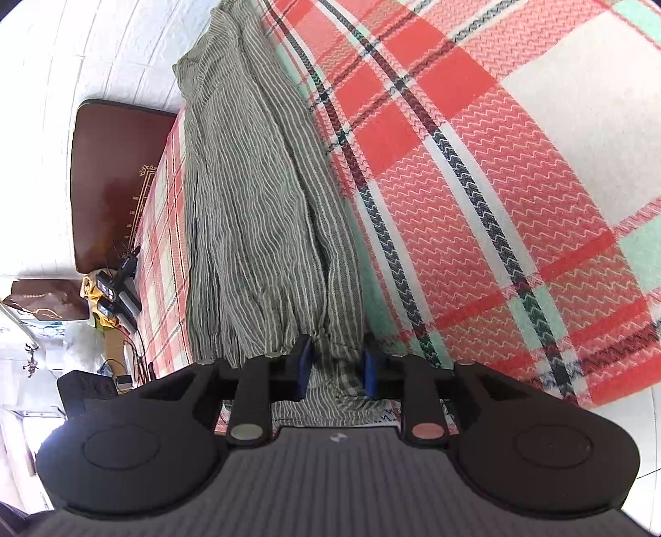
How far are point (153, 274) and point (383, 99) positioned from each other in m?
0.66

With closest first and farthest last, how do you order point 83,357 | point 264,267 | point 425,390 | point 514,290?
point 425,390 → point 514,290 → point 264,267 → point 83,357

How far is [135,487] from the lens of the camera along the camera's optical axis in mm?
38

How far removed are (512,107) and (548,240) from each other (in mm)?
61

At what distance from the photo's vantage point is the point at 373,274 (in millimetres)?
166

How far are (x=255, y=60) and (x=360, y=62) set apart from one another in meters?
0.14

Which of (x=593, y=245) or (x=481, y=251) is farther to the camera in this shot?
(x=481, y=251)

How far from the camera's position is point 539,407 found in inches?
2.26

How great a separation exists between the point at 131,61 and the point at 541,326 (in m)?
0.68

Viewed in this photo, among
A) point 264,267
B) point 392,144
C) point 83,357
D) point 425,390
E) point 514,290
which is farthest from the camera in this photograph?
point 83,357

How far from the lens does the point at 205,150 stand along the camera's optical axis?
29.1 cm

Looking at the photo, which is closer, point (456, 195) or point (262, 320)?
point (456, 195)

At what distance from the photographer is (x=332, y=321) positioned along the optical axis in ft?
0.51

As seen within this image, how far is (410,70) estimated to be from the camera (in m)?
0.15

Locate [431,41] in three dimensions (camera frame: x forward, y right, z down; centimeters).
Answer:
(13.6, 5.5, -13.0)

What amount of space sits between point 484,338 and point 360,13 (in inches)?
9.07

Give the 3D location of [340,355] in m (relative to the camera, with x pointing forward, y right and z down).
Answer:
(0.150, 0.003, 0.041)

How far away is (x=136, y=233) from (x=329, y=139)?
35.41 inches

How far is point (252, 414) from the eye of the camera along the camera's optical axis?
6.4 cm

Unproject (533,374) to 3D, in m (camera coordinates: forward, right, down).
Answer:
(0.107, 0.083, 0.043)

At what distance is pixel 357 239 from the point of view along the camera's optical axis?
0.572ft

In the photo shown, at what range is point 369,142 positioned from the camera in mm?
169

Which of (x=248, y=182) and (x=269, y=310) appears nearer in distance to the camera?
(x=269, y=310)
